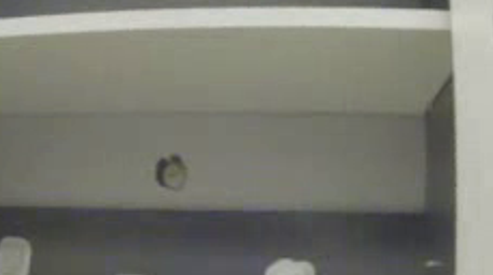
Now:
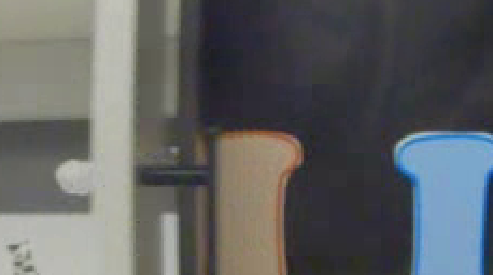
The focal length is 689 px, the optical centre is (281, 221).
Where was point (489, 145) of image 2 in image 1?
out of view
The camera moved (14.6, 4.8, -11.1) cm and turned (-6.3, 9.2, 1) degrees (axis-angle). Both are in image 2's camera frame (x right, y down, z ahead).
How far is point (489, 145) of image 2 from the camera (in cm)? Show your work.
In image 1: out of view, so can't triangulate
Estimated depth ≈ 92.1 cm
